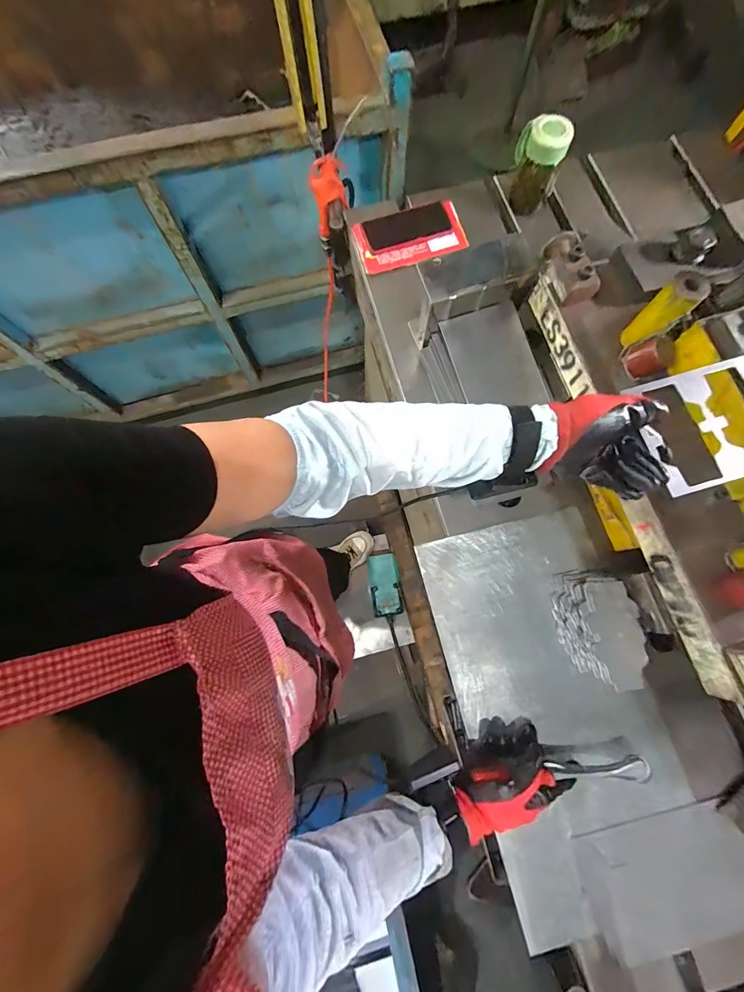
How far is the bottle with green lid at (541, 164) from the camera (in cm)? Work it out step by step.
Opposite edges: (559, 114), (515, 215)
Physical size ≈ 19.1 cm
Size in pixels = √((559 - 515)² + (215 - 114)²) = 110 px
Focal length ≈ 380 px
Depth = focal length × physical size / size in pixels = 380 × 19.1 / 110 = 66.0 cm
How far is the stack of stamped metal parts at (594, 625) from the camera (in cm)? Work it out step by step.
Opposite edges: (615, 578), (615, 691)
Physical size ≈ 15.1 cm
Size in pixels = 691 - 578 = 113 px
Depth = focal length × physical size / size in pixels = 380 × 15.1 / 113 = 50.8 cm
